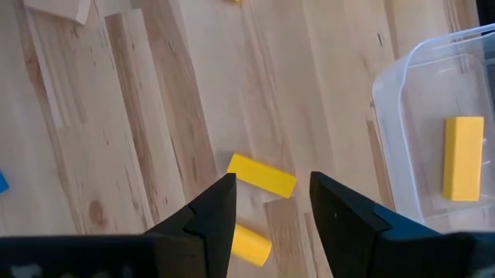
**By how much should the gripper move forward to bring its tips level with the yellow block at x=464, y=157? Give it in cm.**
14.4 cm.

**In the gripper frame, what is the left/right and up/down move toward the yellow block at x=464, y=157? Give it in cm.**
Right 21.4 cm; down 5.5 cm.

